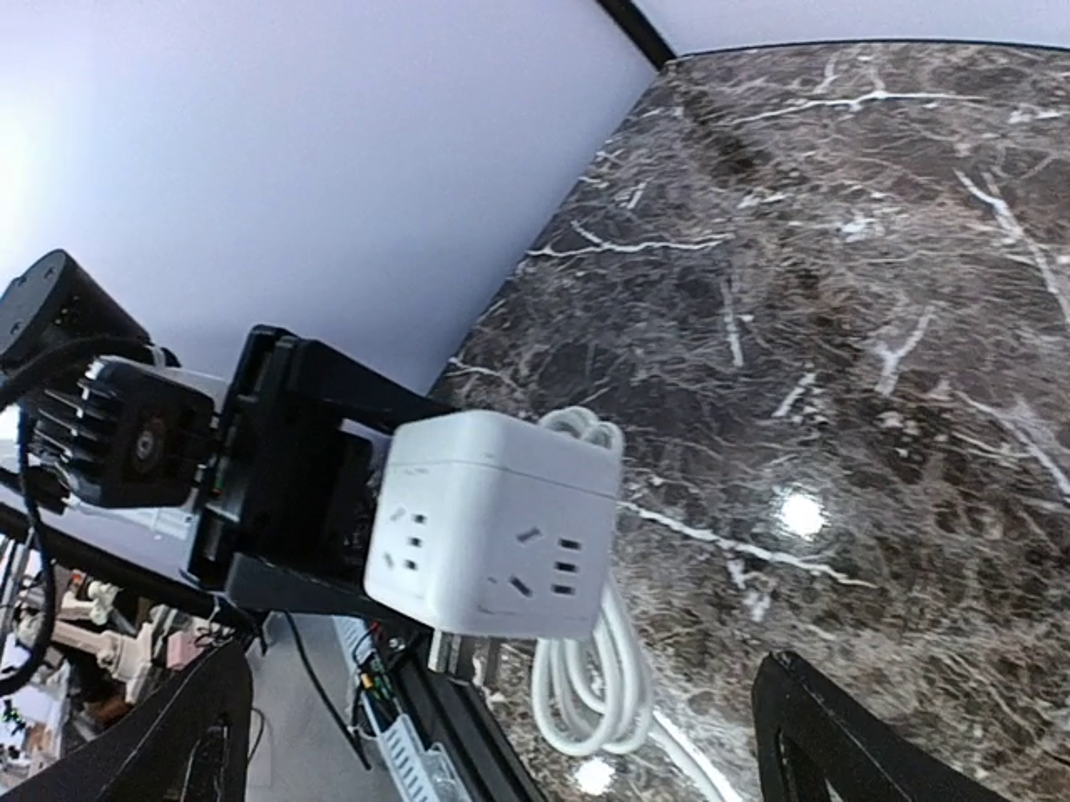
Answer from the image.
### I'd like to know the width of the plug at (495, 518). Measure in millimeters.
71 mm

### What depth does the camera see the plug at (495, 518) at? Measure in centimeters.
14.1 cm

